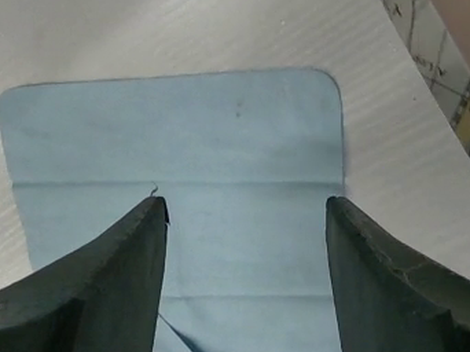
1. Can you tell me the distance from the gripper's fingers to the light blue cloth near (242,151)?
Around 4.5 centimeters to the light blue cloth near (242,151).
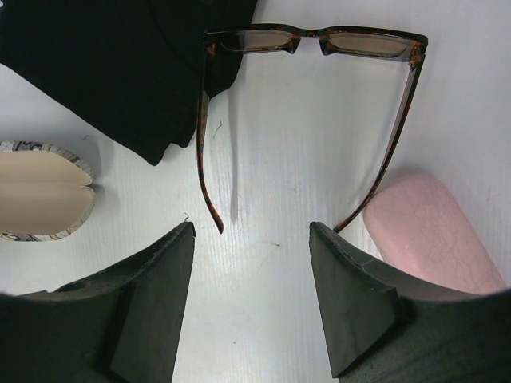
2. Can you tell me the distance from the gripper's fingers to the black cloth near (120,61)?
Around 19.8 centimeters to the black cloth near (120,61).
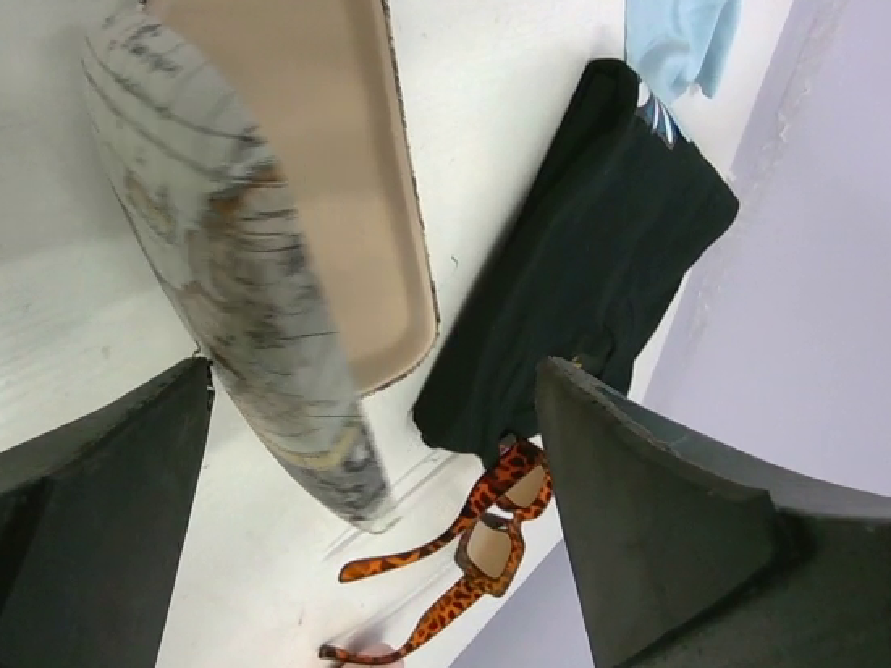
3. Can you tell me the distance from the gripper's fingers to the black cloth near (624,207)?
Around 23.7 centimeters to the black cloth near (624,207).
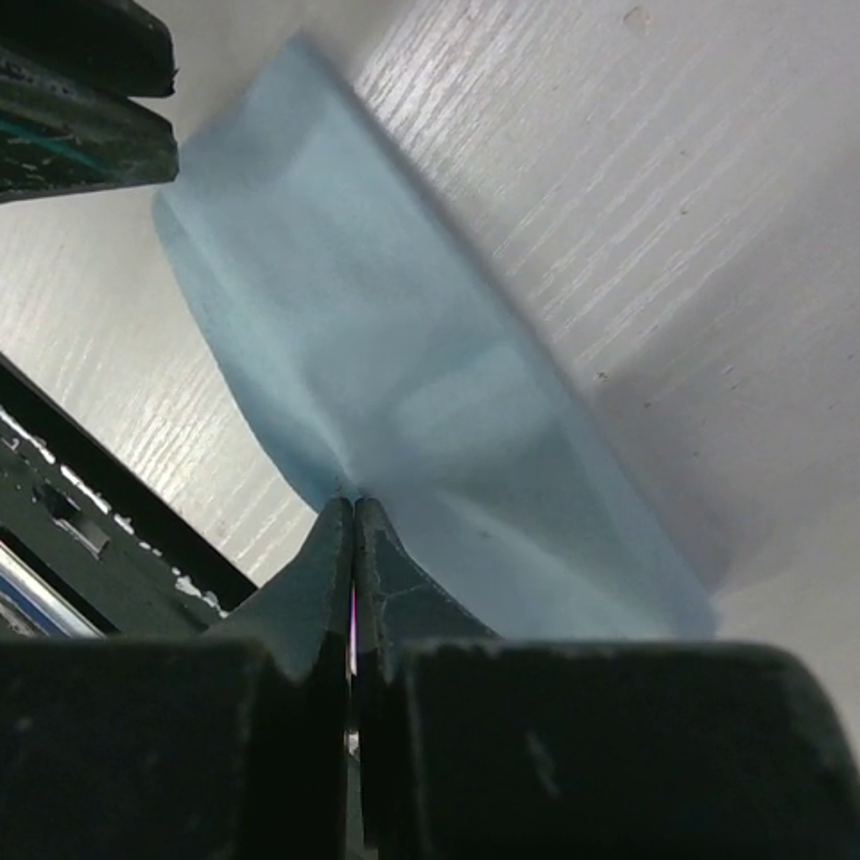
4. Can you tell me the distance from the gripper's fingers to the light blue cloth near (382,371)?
Around 3.0 centimeters to the light blue cloth near (382,371).
